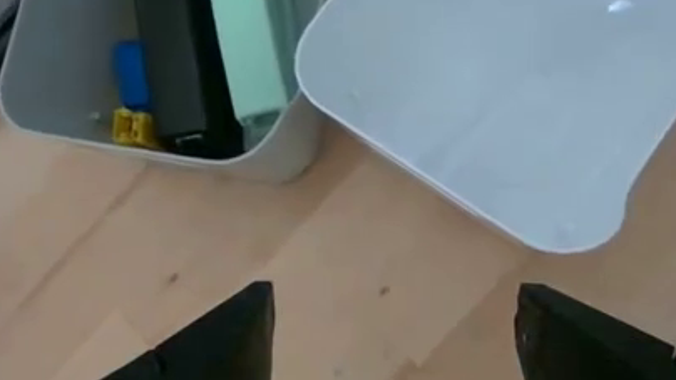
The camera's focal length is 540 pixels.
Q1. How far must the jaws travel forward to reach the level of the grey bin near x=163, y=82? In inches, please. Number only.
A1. 6.9

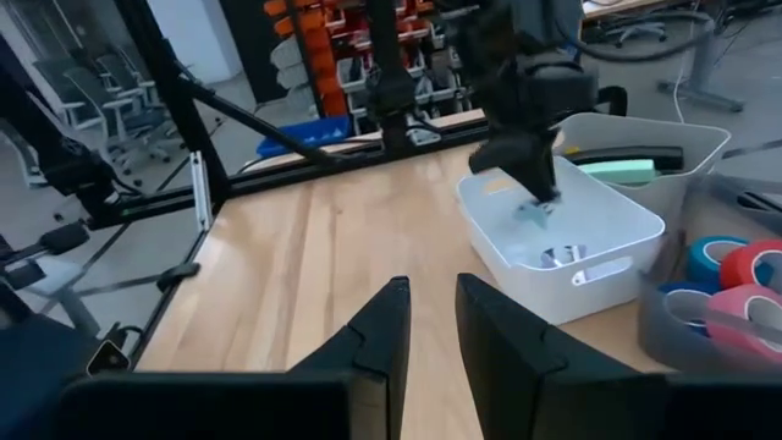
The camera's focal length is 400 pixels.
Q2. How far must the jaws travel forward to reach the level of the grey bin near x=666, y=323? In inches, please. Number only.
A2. 6.5

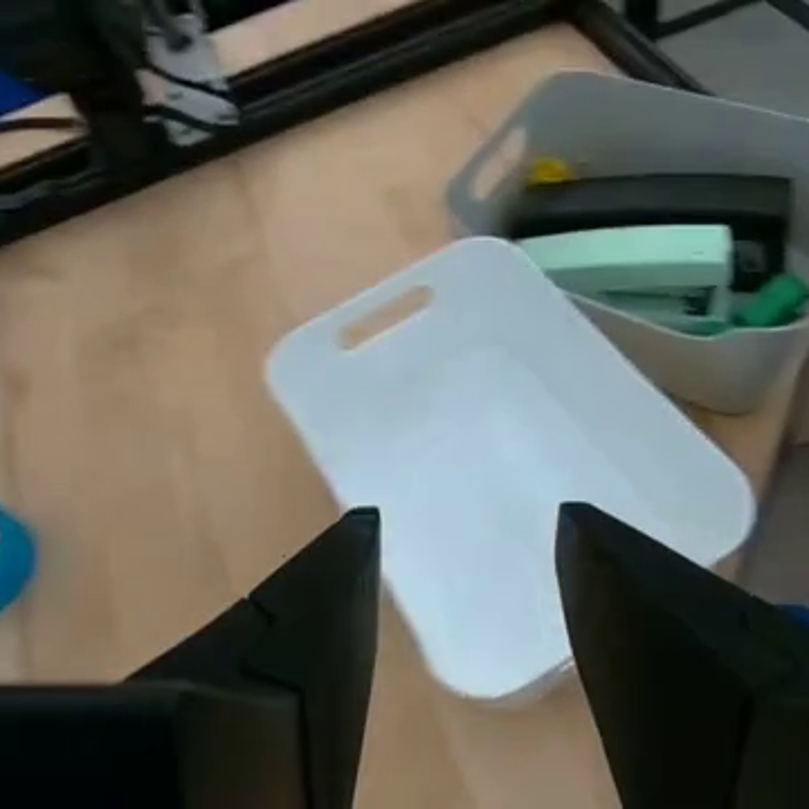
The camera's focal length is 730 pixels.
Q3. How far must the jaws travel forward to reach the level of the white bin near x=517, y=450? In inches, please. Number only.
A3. 10.1

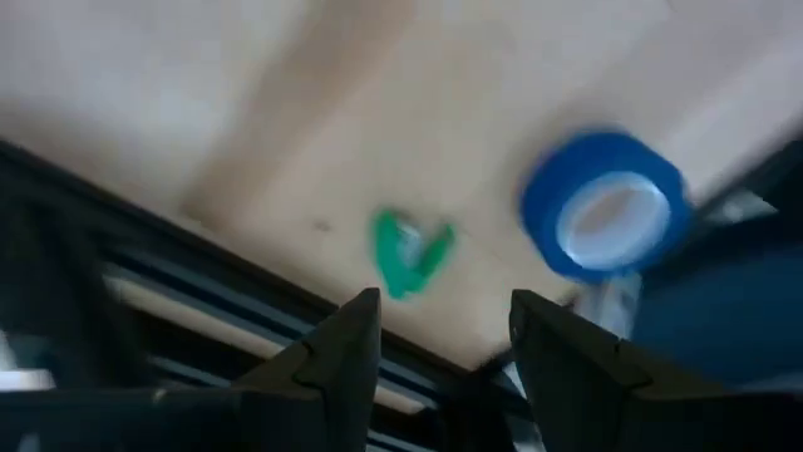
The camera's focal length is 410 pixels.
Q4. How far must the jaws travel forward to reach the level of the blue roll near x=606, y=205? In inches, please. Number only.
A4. 2.3

